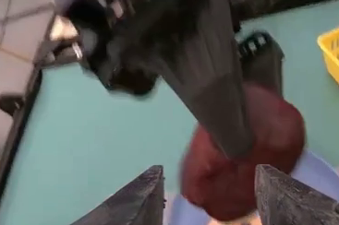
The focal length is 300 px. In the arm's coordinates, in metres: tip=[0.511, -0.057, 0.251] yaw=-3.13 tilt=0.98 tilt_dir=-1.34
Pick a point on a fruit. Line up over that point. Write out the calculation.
Fruit: pixel (274, 135)
Spot straight below the gripper: (241, 217)
Gap right in the picture: about 0.023 m
Gap up in the picture: about 0.032 m
Picture right, in the arm's axes = (cos(yaw), sin(yaw)) = (cos(-3.13), sin(-3.13)) = (-1.000, -0.012)
Picture up, in the arm's axes = (-sin(yaw), cos(yaw)) = (0.012, -1.000)
Move = gap right * picture right + gap up * picture up = 0.023 * (-1.000, -0.012) + 0.032 * (0.012, -1.000) = (-0.023, -0.032) m
New position = tip + move = (0.511, -0.057) + (-0.023, -0.032) = (0.488, -0.089) m
Distance to move = sqrt((-0.023)^2 + (-0.032)^2) = 0.039 m
Lined up already (within 0.02 m)? 0.039 >= 0.02, so no
